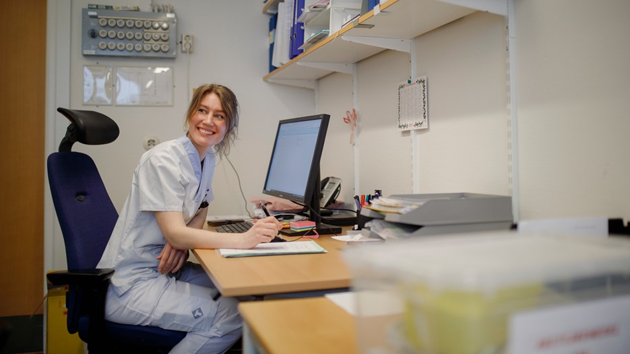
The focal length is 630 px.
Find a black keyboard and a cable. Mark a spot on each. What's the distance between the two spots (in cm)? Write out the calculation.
Black keyboard: pixel (242, 229), depth ≈ 199.9 cm
Cable: pixel (240, 186), depth ≈ 285.9 cm
Difference in the image plane ≈ 16.4 cm
Depth difference = 285.9 − 199.9 = 86.0 cm
Total distance = √(difference in the image plane² + depth difference²) = √(16.4² + 86.0²) = 87.5 cm
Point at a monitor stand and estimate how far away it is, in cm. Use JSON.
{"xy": [315, 217], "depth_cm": 204.4}
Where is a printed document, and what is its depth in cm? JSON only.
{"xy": [274, 250], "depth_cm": 170.3}
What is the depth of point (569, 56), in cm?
146.9
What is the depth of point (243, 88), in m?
2.860
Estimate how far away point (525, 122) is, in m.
1.583
